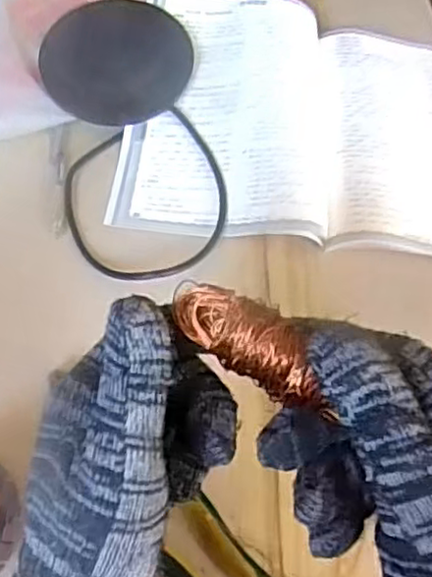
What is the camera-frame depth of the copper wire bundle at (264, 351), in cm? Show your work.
Edge pixels: (171, 304), (337, 414)
Actual size across the line of sight ≈ 7.3 cm
Size in pixels = √((337 − 171)² + (414 − 304)²) = 199 px
Focal length ≈ 670 px
Depth = focal length × actual size ÷ size in pixels = 670 × 7.3 ÷ 199 = 24.6 cm
